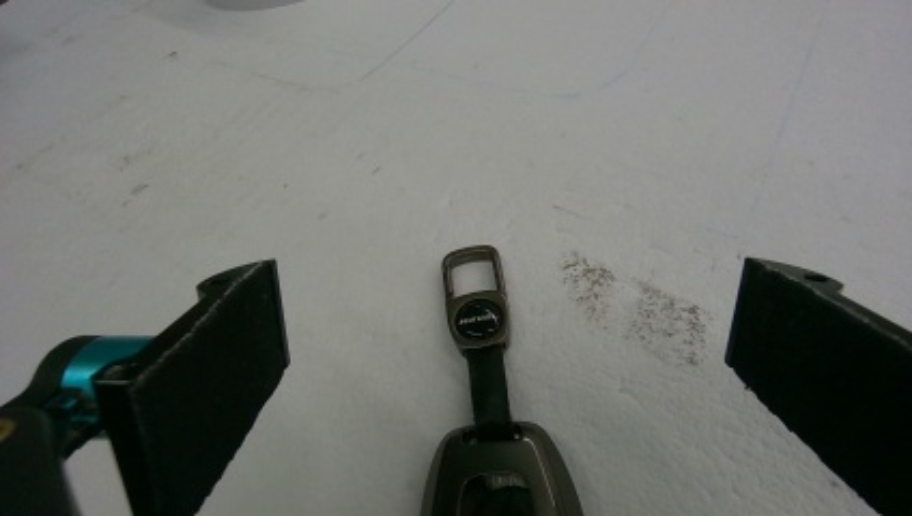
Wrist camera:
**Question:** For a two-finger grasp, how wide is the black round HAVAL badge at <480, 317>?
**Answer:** 1.5 centimeters

